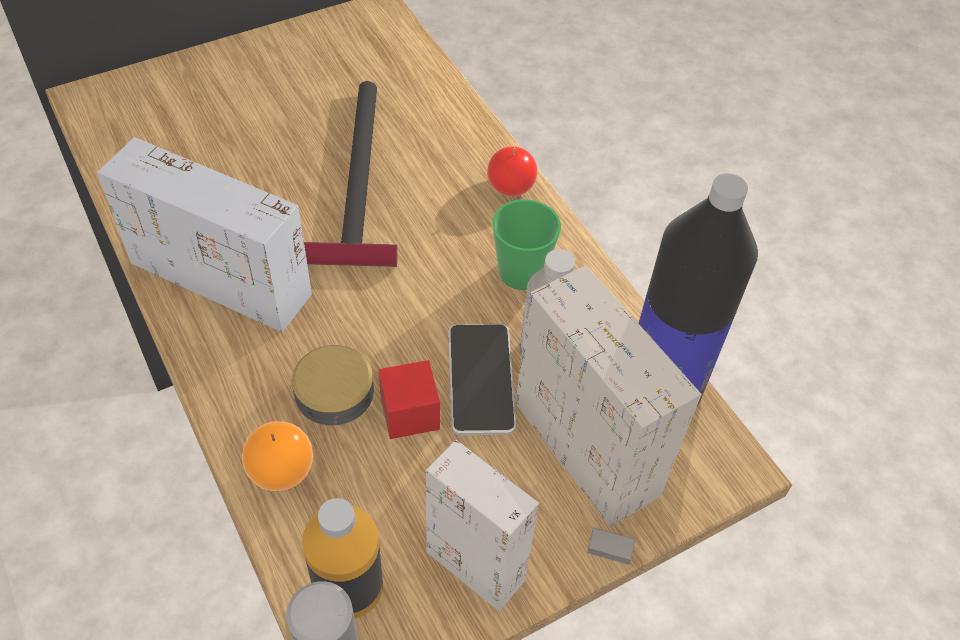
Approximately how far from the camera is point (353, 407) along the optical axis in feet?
3.41

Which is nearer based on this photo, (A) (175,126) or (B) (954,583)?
(A) (175,126)

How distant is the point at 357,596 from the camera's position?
0.90 meters

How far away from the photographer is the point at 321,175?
1.28m

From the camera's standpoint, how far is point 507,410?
1.07m

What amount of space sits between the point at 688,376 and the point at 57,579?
123.1 centimetres

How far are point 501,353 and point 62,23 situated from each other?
0.73m

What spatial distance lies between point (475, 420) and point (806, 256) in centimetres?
139.6

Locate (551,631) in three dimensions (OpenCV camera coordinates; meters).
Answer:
(0.121, 0.527, 1.696)

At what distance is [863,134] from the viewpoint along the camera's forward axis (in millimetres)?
2471

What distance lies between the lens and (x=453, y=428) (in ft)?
3.46

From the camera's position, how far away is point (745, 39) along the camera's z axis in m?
2.68

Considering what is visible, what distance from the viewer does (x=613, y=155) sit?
7.848 feet

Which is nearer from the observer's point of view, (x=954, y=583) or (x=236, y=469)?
(x=236, y=469)

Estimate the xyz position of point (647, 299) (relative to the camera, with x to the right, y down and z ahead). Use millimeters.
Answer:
(164, -20, 983)

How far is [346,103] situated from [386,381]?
0.49 m

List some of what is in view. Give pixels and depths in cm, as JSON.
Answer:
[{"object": "bottle", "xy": [345, 552], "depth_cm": 84.3}, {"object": "cup", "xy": [527, 233], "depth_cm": 118.2}]
